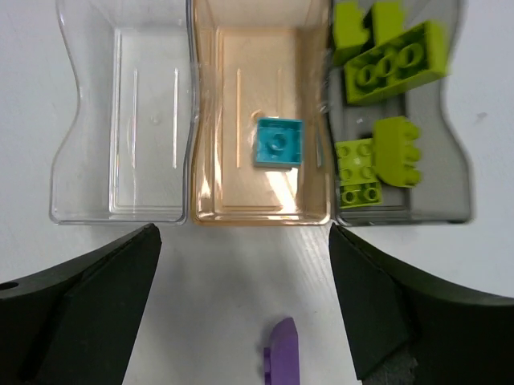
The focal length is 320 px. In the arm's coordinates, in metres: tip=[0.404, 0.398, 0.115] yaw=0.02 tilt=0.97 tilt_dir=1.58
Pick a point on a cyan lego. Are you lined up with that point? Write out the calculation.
Cyan lego: at (279, 139)
Going straight down, the gripper lands at: (246, 228)
Error right in the picture: about 0.022 m
Error up in the picture: about 0.064 m
Picture right, in the arm's axes = (cos(yaw), sin(yaw)) = (cos(0.02), sin(0.02)) = (1.000, 0.020)
Picture up, in the arm's axes = (-sin(yaw), cos(yaw)) = (-0.020, 1.000)
Move = error right * picture right + error up * picture up = 0.022 * (1.000, 0.020) + 0.064 * (-0.020, 1.000) = (0.021, 0.064) m
New position = tip + move = (0.404, 0.398) + (0.021, 0.064) = (0.425, 0.462) m
Length of the move = sqrt(0.021^2 + 0.064^2) = 0.067 m
Lined up (within 0.02 m)? 0.067 >= 0.02, so no
